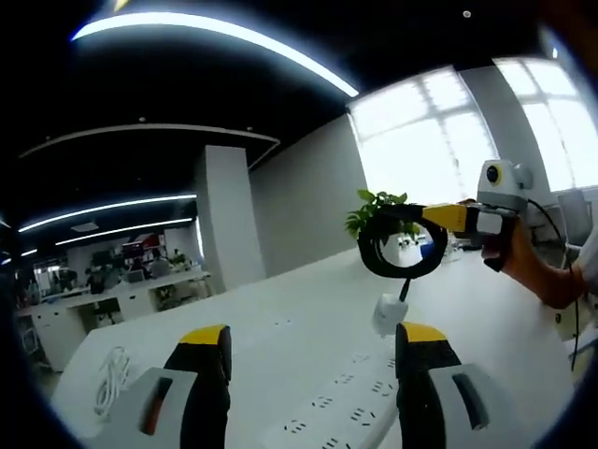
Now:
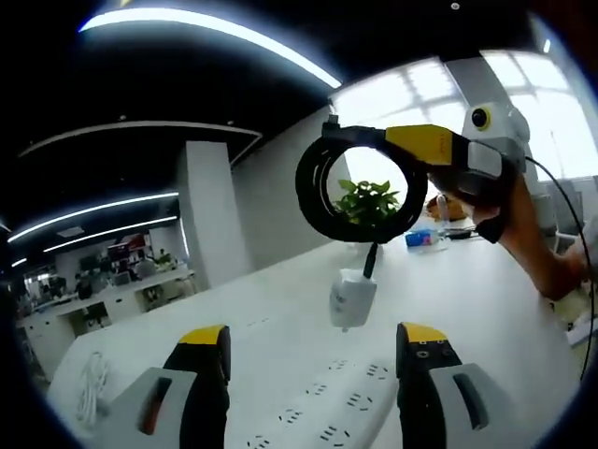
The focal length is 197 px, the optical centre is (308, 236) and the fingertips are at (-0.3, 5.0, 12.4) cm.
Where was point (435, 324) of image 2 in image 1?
[435, 323]
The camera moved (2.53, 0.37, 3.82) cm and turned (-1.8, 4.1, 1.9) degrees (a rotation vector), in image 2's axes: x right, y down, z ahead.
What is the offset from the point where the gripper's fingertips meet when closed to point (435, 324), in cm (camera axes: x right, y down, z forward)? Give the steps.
In image 1: (435, 323)
Lens distortion: too large to triangulate
Depth ≈ 24.6 cm
Right of the camera ≈ 20.7 cm
Down from the camera ≈ 14.2 cm
From the fingertips = (right, down, depth) - fingertips = (20.7, 14.2, 24.6) - (-0.3, 5.0, 12.4) = (21.0, 9.2, 12.2) cm
Between the fingers? no
